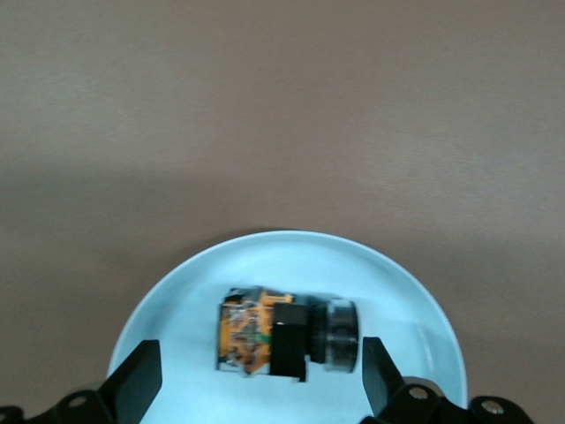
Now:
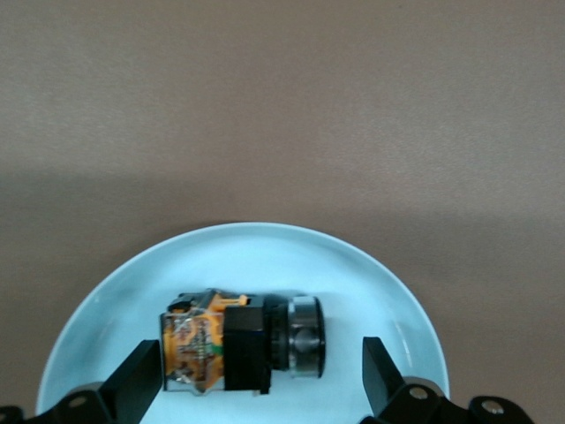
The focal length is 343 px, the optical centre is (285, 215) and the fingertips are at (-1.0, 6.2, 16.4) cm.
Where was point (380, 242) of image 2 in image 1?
[412, 257]
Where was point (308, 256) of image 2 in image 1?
[346, 264]
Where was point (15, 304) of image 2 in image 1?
[92, 286]
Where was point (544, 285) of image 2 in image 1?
[562, 310]
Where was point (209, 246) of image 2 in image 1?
[261, 249]
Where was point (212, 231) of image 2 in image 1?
[265, 236]
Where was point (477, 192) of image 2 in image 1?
[504, 218]
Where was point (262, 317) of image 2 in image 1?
[304, 314]
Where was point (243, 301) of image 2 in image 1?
[288, 299]
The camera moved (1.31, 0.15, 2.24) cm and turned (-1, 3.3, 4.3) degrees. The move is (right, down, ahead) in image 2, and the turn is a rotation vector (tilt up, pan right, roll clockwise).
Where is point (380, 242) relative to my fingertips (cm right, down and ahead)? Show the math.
Match in image 1: (412, 257)
Lens distortion: small
Without the rotation = (412, 257) rotated by (1, -3.3, -4.3) degrees = (392, 241)
Parallax in x = 392 - 380 = 12 px
Pixels from centre = 392 - 285 = 107 px
Depth = (focal length * move right - pixels from centre * move ahead) / parallax = (343 * 1.31 - 107 * 2.24) / 12 = (449.33 - 239.68) / 12 = 209.65 / 12 = 17.5 cm
Right of the camera = (x - centre x) * depth / focal length = (380 - 285) * 17.5 / 343 = 4.8 cm
Down from the camera = (y - centre y) * depth / focal length = (242 - 215) * 17.5 / 343 = 1.4 cm
Offset = (right, down, depth) - fingertips = (4.8, 1.4, 17.5) - (-1.0, 6.2, 16.4) = (5.8, -4.8, 1.1) cm
Would the fingertips close on that exact spot? no
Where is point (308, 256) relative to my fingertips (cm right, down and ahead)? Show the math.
Match in image 1: (346, 264)
Lens distortion: small
Without the rotation = (346, 264) rotated by (1, -3.3, -4.3) degrees = (329, 254)
Parallax in x = 329 - 308 = 21 px
Pixels from centre = 329 - 285 = 44 px
Depth = (focal length * move right - pixels from centre * move ahead) / parallax = (343 * 1.31 - 44 * 2.24) / 21 = (449.33 - 98.56) / 21 = 350.77 / 21 = 16.7 cm
Right of the camera = (x - centre x) * depth / focal length = (308 - 285) * 16.7 / 343 = 1.1 cm
Down from the camera = (y - centre y) * depth / focal length = (256 - 215) * 16.7 / 343 = 2.0 cm
Offset = (right, down, depth) - fingertips = (1.1, 2.0, 16.7) - (-1.0, 6.2, 16.4) = (2.1, -4.2, 0.3) cm
Would the fingertips close on that exact spot? no
